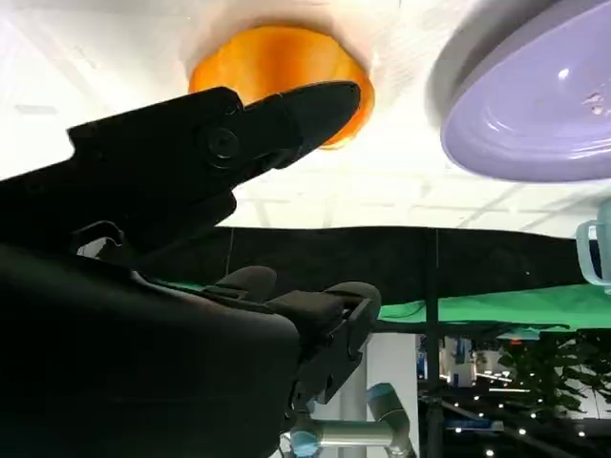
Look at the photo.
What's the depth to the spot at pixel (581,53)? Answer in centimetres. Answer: 18.6 centimeters
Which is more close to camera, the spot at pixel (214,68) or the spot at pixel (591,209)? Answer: the spot at pixel (214,68)
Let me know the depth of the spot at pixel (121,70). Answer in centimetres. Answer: 20.9 centimeters
